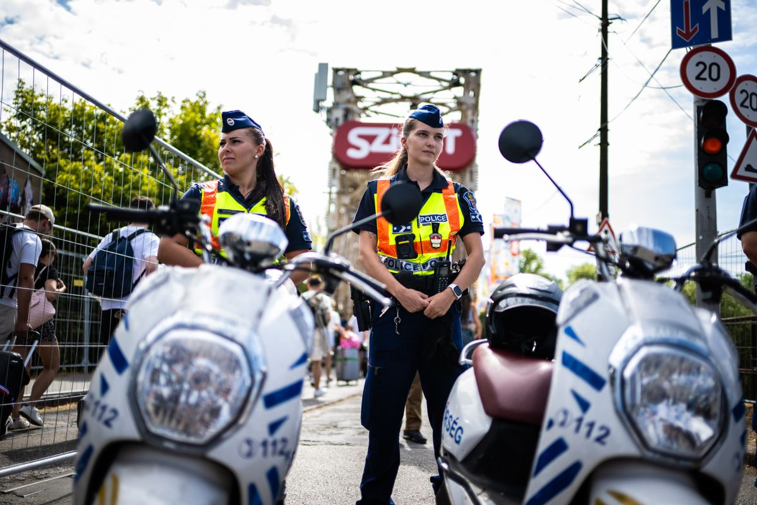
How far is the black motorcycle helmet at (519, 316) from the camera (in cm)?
278.9
